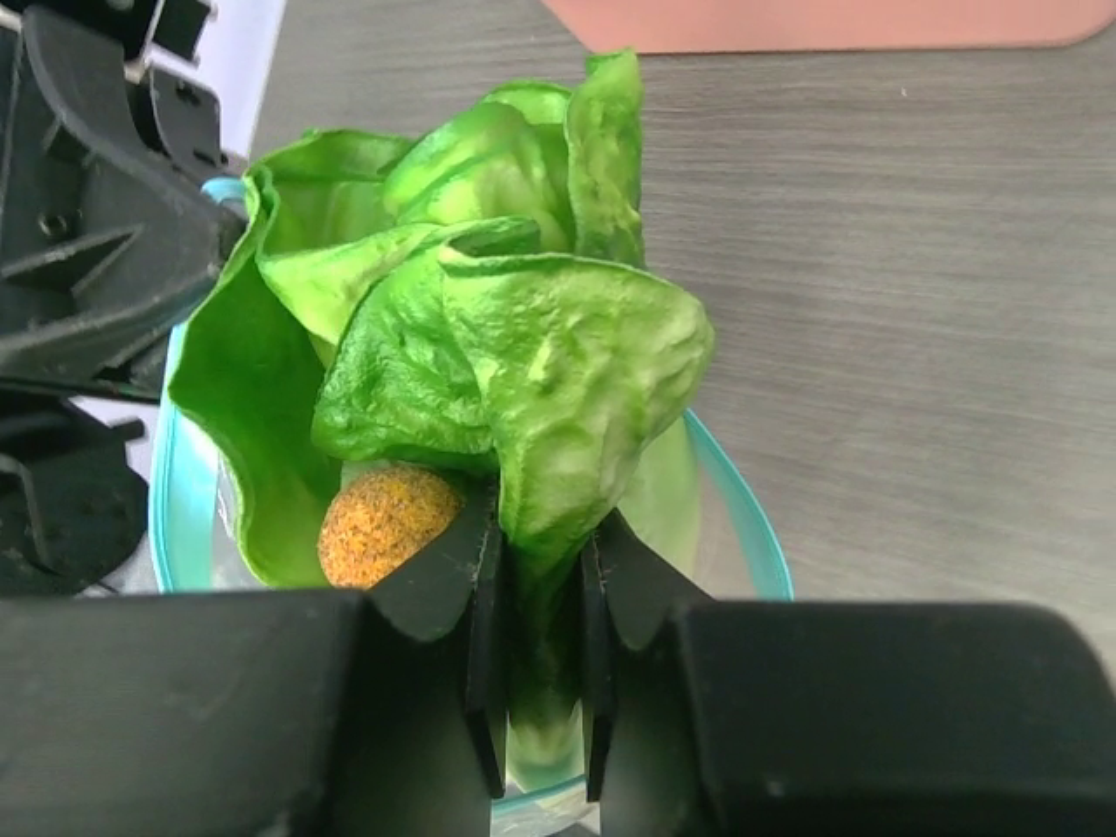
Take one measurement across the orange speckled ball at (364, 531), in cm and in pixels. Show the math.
True size ~ 2.8 cm
Edge pixels: (321, 567), (437, 474)
Apparent size = sqrt((437 - 321)**2 + (567 - 474)**2) = 149 px
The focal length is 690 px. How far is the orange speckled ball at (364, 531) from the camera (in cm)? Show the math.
Depth = focal length * true size / apparent size = 690 * 2.8 / 149 = 13.0 cm
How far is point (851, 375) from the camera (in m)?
0.351
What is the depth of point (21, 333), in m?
0.157
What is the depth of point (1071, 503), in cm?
30.3
